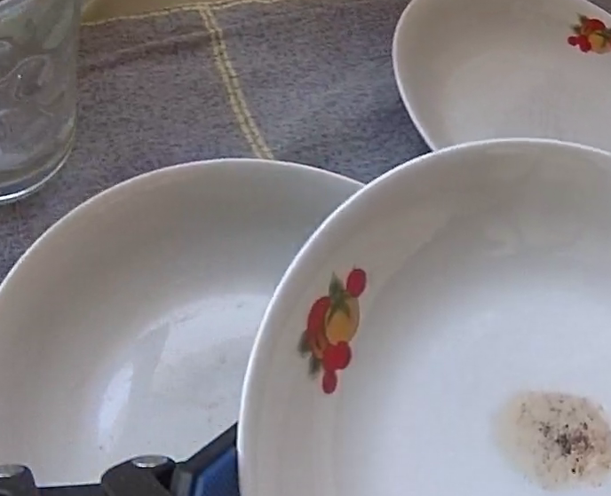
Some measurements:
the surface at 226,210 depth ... 21.5 centimetres
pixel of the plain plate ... 122,330
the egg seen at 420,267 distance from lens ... egg not visible
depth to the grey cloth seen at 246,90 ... 28.5 centimetres
